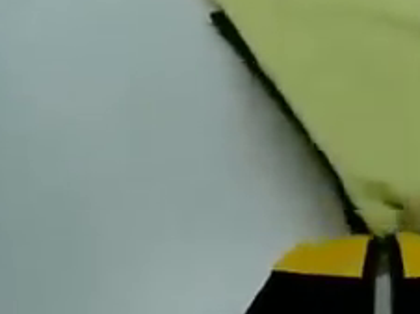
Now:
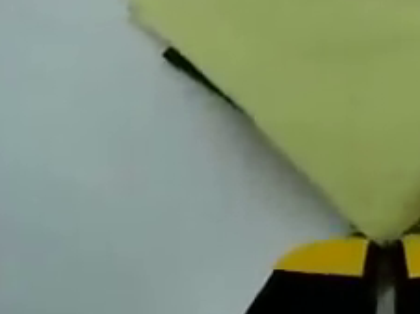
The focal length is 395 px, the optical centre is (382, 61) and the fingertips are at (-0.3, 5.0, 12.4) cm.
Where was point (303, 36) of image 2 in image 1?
[354, 57]
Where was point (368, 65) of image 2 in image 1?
[405, 105]
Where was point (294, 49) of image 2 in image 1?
[343, 65]
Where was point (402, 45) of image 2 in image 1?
out of view
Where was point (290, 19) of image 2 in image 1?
[345, 38]
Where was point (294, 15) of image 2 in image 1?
[349, 36]
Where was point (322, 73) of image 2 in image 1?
[364, 96]
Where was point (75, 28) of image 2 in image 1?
out of view
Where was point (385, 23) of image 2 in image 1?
out of view
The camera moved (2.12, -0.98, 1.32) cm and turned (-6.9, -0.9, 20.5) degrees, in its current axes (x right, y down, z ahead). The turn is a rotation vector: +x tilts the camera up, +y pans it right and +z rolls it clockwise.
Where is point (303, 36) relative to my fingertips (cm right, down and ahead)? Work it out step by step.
Match in image 1: (354, 57)
Lens distortion: small
Corrected for the turn = (354, 57) rotated by (6.9, 0.9, -20.5) degrees = (352, 19)
Parallax in x = 352 - 303 = 49 px
Pixels from centre = 352 - 382 = -30 px
Depth = (focal length × move right - pixels from centre × move ahead) / parallax = (395 × 2.12 - (-30) × 1.32) / 49 = (837.4 - (-39.6)) / 49 = 877 / 49 = 17.9 cm
Right of the camera = (x - centre x) × depth / focal length = (303 - 382) × 17.9 / 395 = -3.6 cm
Down from the camera = (y - centre y) × depth / focal length = (36 - 61) × 17.9 / 395 = -1.1 cm
From the fingertips = (right, down, depth) - fingertips = (-3.6, -1.1, 17.9) - (-0.3, 5.0, 12.4) = (-3.3, -6.1, 5.5) cm
Would the fingertips close on that exact spot? no
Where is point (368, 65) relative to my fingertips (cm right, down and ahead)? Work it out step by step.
Match in image 1: (405, 105)
Lens distortion: small
Corrected for the turn = (405, 105) rotated by (6.9, 0.9, -20.5) degrees = (416, 46)
Parallax in x = 416 - 368 = 48 px
Pixels from centre = 416 - 382 = 34 px
Depth = (focal length × move right - pixels from centre × move ahead) / parallax = (395 × 2.12 - 34 × 1.32) / 48 = (837.4 - 44.88) / 48 = 792.52 / 48 = 16.5 cm
Right of the camera = (x - centre x) × depth / focal length = (368 - 382) × 16.5 / 395 = -0.6 cm
Down from the camera = (y - centre y) × depth / focal length = (65 - 61) × 16.5 / 395 = 0.2 cm
From the fingertips = (right, down, depth) - fingertips = (-0.6, 0.2, 16.5) - (-0.3, 5.0, 12.4) = (-0.3, -4.8, 4.1) cm
Would the fingertips close on that exact spot? no
